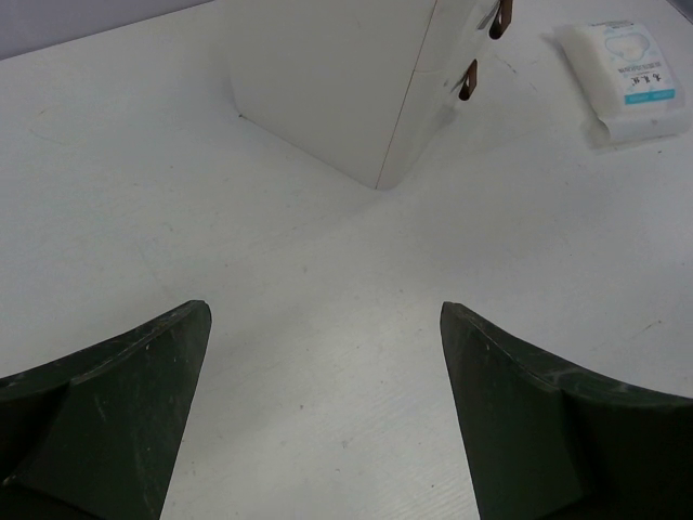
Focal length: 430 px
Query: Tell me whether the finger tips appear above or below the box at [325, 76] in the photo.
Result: below
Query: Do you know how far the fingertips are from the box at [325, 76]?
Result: 23.4 centimetres
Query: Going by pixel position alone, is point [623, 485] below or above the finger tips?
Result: below
